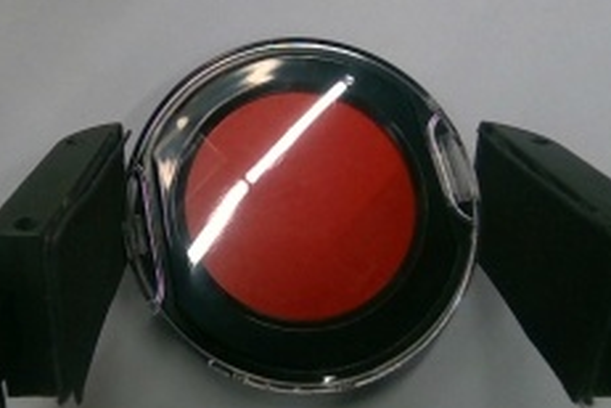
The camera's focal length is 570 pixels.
Operator: How wide must the gripper open to fit around the round case? [mm]
Robot: 52 mm
Operator: What's the distance to the round case from the camera position? [mm]
Robot: 85 mm
